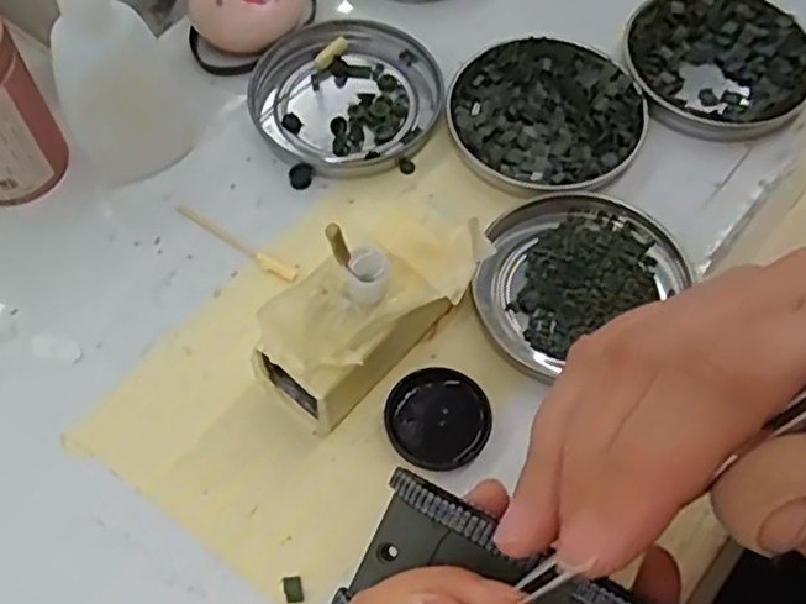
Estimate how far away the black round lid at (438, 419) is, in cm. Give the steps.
Edges: (383, 419), (492, 419)
True size: about 3.8 cm
Size in pixels = 492 - 383 = 109 px
Focal length: about 770 px
Depth = focal length * true size / size in pixels = 770 * 3.8 / 109 = 26.8 cm
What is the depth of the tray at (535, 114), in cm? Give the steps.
Edges: (445, 114), (648, 114)
True size: about 8.3 cm
Size in pixels = 648 - 445 = 203 px
Depth = focal length * true size / size in pixels = 770 * 8.3 / 203 = 31.5 cm
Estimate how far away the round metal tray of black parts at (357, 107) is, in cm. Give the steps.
Edges: (247, 98), (444, 98)
True size: about 8.3 cm
Size in pixels = 444 - 247 = 197 px
Depth = focal length * true size / size in pixels = 770 * 8.3 / 197 = 32.4 cm
